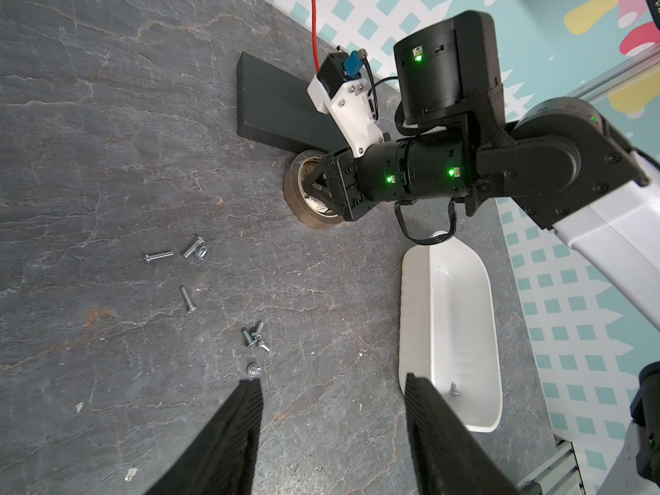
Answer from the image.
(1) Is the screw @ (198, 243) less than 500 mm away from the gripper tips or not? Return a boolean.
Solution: true
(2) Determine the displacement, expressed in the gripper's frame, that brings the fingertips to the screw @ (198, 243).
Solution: left 127 mm, down 35 mm, forward 176 mm
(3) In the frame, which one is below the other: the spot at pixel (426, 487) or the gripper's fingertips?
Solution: the spot at pixel (426, 487)
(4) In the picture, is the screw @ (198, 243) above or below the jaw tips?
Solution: above
